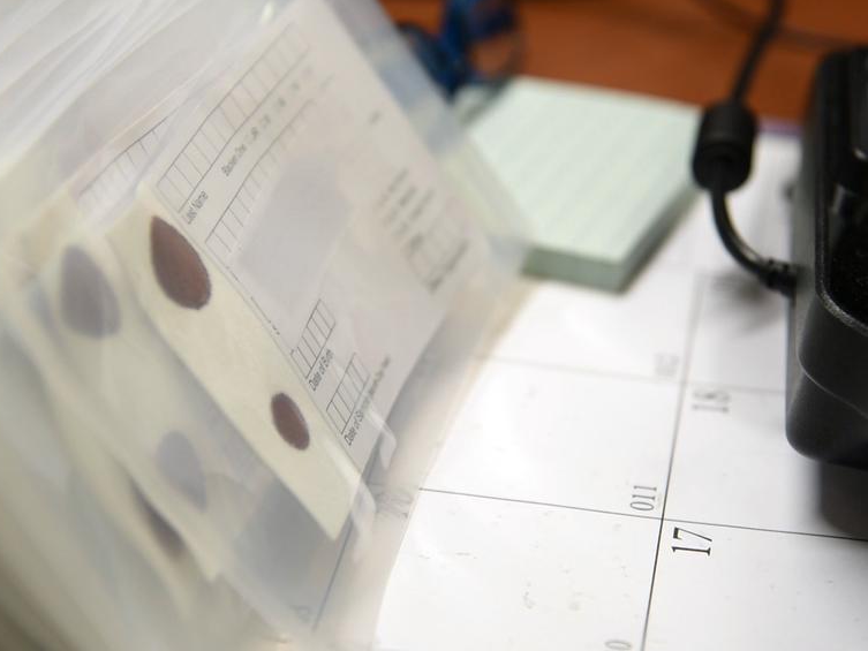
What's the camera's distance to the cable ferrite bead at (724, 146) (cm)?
50.4 centimetres
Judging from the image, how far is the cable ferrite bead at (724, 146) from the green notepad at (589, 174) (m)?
0.060 metres
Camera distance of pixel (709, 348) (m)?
0.484 metres
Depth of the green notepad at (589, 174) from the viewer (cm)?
55.2 centimetres
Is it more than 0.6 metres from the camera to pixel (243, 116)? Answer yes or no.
no
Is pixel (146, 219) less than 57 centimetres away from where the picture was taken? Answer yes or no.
yes
